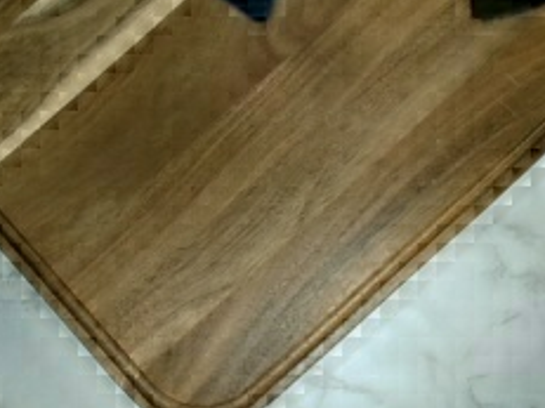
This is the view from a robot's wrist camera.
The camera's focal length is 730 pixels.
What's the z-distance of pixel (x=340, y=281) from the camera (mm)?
445
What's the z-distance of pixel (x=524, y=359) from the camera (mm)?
455
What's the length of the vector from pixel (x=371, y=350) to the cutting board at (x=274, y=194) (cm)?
11.3
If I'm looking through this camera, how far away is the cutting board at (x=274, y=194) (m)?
0.450
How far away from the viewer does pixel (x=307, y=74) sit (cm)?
45.8
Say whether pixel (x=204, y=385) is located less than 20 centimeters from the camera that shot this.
No.
